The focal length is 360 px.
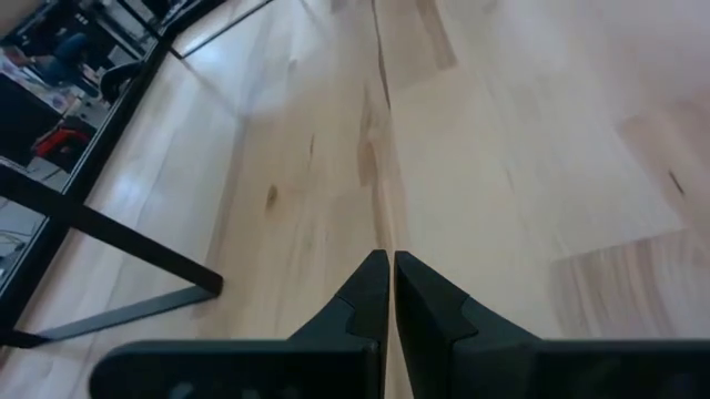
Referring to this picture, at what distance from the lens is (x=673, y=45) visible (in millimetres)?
143

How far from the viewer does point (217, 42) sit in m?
0.465

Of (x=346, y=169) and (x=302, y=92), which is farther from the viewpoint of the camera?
(x=302, y=92)

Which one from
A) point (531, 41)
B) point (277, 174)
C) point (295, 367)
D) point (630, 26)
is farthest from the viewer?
point (277, 174)

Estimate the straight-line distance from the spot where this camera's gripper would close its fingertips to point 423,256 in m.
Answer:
0.043

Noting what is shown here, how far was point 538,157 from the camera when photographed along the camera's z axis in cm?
14.6

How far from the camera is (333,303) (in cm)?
7.2

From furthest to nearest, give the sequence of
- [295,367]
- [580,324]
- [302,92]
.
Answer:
[302,92] → [580,324] → [295,367]

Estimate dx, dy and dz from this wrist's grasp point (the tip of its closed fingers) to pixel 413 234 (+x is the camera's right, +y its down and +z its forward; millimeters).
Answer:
(14, -5, 47)

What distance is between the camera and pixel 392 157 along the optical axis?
0.189 m

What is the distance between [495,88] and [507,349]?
0.165 metres

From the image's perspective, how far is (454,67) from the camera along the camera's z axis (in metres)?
0.203

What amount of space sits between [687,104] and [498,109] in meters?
0.067

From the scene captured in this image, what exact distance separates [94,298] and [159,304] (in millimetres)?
87

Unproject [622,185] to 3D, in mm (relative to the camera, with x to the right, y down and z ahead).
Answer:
(92, -6, 124)

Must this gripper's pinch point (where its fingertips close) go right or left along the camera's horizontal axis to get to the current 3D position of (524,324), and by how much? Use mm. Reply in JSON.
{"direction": "right", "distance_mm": 44}

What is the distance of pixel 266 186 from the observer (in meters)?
0.232

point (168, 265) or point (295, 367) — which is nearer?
point (295, 367)

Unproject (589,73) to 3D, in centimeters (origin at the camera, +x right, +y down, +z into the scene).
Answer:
(10.1, -5.7, 15.6)

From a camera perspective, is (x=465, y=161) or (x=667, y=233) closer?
(x=667, y=233)

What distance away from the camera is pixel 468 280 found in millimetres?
134

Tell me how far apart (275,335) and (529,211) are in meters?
0.122

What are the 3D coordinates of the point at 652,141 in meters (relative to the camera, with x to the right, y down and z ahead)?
(0.106, -0.022, 0.127)

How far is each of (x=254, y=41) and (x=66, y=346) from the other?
32.8 centimetres

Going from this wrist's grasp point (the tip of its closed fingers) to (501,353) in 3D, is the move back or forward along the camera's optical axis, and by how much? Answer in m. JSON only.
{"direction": "back", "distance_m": 0.068}

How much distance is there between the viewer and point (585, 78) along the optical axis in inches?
6.12

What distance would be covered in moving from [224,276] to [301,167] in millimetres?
79
